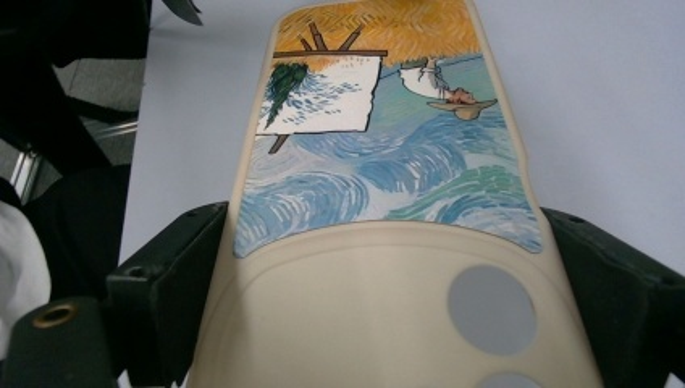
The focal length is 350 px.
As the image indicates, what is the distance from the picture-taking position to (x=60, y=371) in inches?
1.79

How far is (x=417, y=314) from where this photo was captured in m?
0.070

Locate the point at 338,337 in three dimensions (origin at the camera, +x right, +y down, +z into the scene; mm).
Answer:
(-1, 28, 69)

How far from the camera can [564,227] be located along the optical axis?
0.081 m

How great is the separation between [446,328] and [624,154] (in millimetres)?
210

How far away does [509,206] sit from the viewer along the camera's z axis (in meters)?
0.080

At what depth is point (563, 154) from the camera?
0.213 meters

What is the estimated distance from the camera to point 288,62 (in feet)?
0.417

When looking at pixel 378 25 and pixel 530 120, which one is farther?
pixel 530 120

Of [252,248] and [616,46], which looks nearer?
[252,248]

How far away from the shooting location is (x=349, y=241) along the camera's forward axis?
0.259ft

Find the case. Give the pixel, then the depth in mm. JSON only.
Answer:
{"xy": [378, 177], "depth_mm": 88}

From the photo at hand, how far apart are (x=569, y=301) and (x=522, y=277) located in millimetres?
11

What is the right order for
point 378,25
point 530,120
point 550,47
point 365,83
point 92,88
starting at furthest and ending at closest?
1. point 92,88
2. point 550,47
3. point 530,120
4. point 378,25
5. point 365,83

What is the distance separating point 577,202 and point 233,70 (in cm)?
26.1

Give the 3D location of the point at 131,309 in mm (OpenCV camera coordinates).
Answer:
(-36, 20, 60)

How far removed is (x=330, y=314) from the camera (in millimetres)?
71

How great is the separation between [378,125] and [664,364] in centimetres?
7.6
